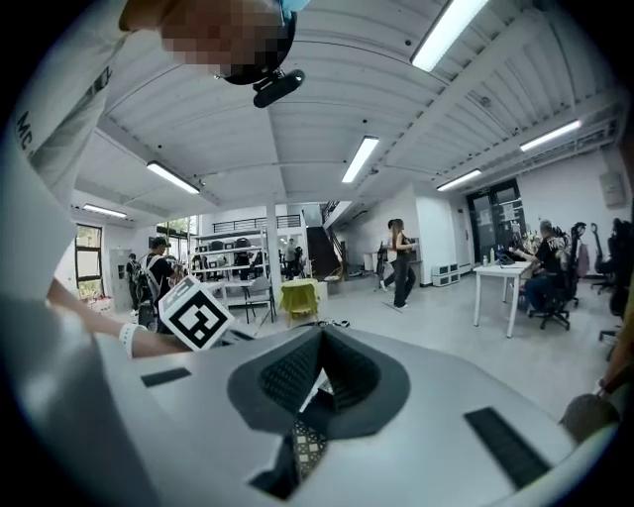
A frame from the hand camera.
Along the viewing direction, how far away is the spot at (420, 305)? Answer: Maybe 2.46 m.
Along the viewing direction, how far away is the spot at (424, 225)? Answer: Maybe 3.49 m.
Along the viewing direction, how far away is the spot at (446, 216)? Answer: Maybe 3.64 m.
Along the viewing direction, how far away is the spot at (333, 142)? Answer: Maybe 2.10 m.
